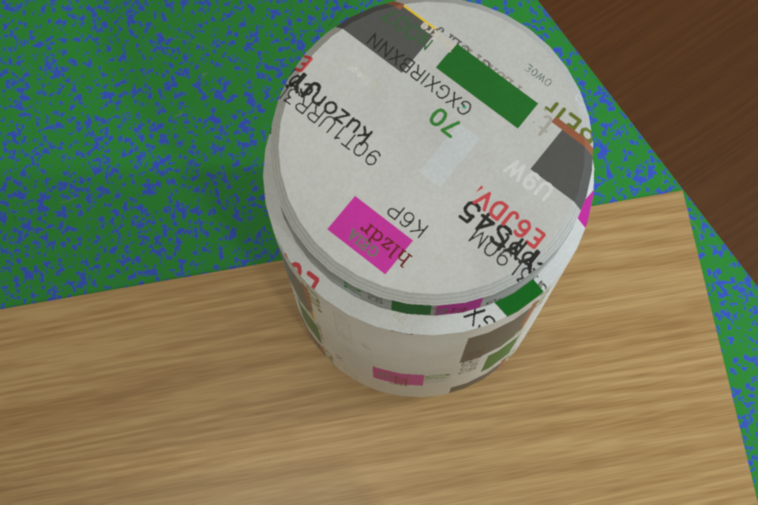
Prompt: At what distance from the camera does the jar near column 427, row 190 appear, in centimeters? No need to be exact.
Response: It's roughly 28 centimeters from the lens.

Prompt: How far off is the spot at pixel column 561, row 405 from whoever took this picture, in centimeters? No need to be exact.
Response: Looks like 40 centimeters.

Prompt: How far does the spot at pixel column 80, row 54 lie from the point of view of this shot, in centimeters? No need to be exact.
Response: 42 centimeters or so.

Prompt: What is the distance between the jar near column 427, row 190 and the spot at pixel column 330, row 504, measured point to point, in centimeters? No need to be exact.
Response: About 14 centimeters.

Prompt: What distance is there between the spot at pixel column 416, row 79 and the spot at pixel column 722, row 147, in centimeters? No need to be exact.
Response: Approximately 107 centimeters.

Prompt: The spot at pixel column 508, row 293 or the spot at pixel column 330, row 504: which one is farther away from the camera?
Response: The spot at pixel column 330, row 504 is the more distant one.

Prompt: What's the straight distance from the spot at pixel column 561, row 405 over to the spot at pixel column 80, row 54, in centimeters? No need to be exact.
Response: They're about 18 centimeters apart.

